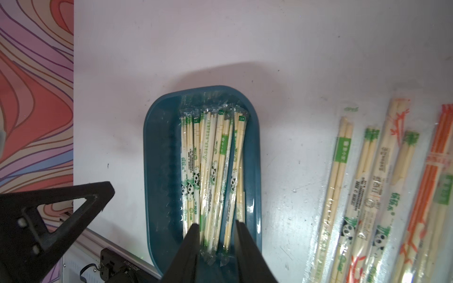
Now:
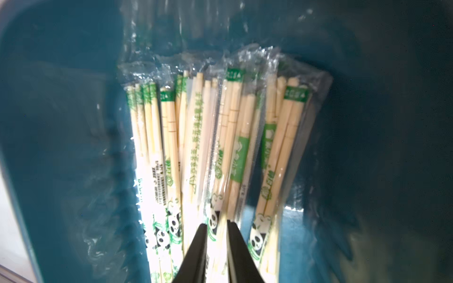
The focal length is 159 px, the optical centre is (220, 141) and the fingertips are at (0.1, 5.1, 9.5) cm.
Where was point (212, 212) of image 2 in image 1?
[213, 170]
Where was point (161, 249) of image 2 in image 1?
[189, 195]
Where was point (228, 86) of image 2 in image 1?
[219, 116]
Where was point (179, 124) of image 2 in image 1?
[200, 132]
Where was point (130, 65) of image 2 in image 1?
[183, 109]
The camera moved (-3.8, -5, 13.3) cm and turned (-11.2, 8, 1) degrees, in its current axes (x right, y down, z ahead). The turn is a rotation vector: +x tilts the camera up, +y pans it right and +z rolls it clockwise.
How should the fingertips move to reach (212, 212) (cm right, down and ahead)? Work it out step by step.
Same point in image 1: (213, 170)
Lens distortion: small
Without the rotation = (213, 170) rotated by (11.2, -8, -1) degrees = (191, 139)
Disparity in y = 139 - 212 = -73 px
Pixels from centre = 139 - 141 = -2 px
Depth = (focal length * move down - pixels from centre * move ahead) / disparity = (159 * (-5) - (-2) * 13.3) / (-73) = (-795 - (-26.6)) / (-73) = -768.4 / (-73) = 10.5 cm
Right of the camera: about -0.5 cm
Down from the camera: about 4.4 cm
From the fingertips = (right, down, depth) - fingertips = (-0.5, 4.4, 10.5) - (0.1, 5.1, 9.5) = (-0.6, -0.7, 1.0) cm
Between the fingers? maybe
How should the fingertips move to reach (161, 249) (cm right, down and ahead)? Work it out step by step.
Same point in image 1: (189, 195)
Lens distortion: small
Without the rotation = (189, 195) rotated by (11.2, -8, -1) degrees = (168, 164)
Disparity in y = 164 - 249 = -85 px
Pixels from centre = 164 - 141 = 23 px
Depth = (focal length * move down - pixels from centre * move ahead) / disparity = (159 * (-5) - 23 * 13.3) / (-85) = (-795 - 305.9) / (-85) = -1100.9 / (-85) = 13.0 cm
Right of the camera: about -4.8 cm
Down from the camera: about 8.3 cm
From the fingertips = (right, down, depth) - fingertips = (-4.8, 8.3, 13.0) - (0.1, 5.1, 9.5) = (-4.9, 3.2, 3.5) cm
Between the fingers? no
